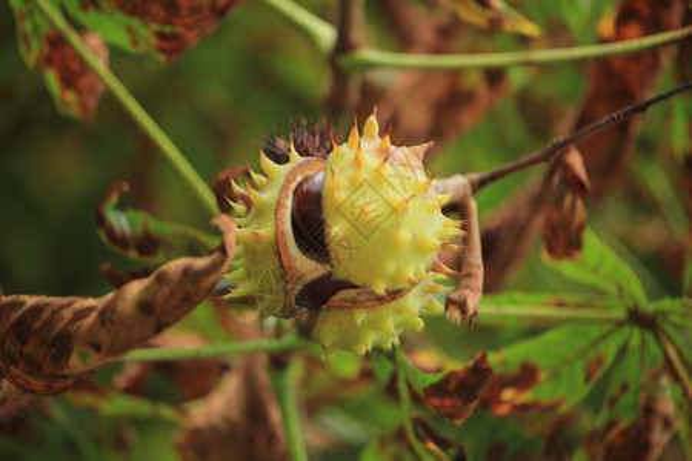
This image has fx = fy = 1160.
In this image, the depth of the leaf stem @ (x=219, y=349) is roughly 32cm.
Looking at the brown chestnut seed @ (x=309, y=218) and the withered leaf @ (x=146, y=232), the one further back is the withered leaf.
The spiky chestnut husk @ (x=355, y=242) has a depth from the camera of 26cm.
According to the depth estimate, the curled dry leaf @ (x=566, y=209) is 31cm from the camera.
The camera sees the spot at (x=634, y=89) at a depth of 35cm.
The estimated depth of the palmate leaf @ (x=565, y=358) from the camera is 33cm.
